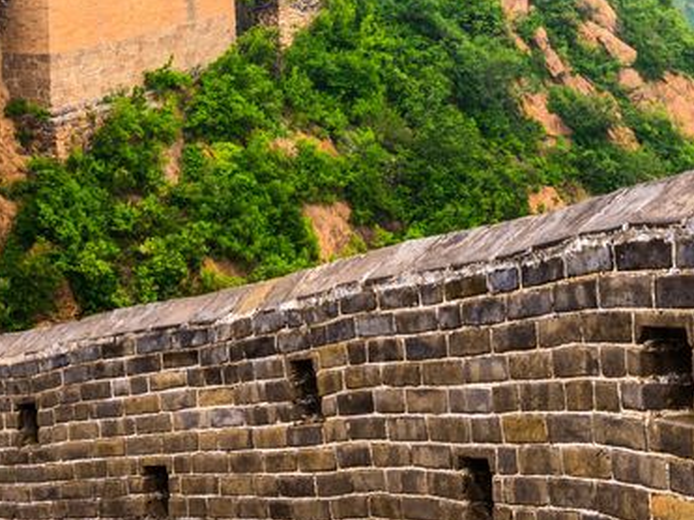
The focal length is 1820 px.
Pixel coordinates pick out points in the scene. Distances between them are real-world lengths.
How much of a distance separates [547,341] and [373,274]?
4.34ft

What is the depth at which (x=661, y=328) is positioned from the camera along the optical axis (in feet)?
18.0

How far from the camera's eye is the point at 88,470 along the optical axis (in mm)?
9970

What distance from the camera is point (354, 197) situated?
3042cm

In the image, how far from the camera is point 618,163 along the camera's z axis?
34591 mm

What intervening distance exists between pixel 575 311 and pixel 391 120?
1032 inches

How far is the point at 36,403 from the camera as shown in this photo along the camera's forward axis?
10.7 meters

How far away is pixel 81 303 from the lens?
84.7ft

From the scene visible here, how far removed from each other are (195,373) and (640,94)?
1167 inches

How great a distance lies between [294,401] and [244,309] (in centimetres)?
56

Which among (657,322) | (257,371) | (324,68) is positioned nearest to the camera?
(657,322)

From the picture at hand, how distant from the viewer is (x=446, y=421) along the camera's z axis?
22.2 ft

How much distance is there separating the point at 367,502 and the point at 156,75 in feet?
72.4

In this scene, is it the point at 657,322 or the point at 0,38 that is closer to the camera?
the point at 657,322

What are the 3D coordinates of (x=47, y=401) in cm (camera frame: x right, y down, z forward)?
(-168, 80, 1046)

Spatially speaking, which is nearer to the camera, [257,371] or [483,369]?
[483,369]

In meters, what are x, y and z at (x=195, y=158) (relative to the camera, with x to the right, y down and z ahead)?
(-2.32, -1.58, 28.30)

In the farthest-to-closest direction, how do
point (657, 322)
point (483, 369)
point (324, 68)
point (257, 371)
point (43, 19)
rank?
point (324, 68), point (43, 19), point (257, 371), point (483, 369), point (657, 322)

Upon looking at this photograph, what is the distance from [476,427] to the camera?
658cm

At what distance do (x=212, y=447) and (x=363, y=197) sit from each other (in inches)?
864

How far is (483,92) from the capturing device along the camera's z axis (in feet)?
111

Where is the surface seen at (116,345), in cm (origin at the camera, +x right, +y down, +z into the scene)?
(-117, 44, 948)

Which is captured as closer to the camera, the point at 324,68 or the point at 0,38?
the point at 0,38
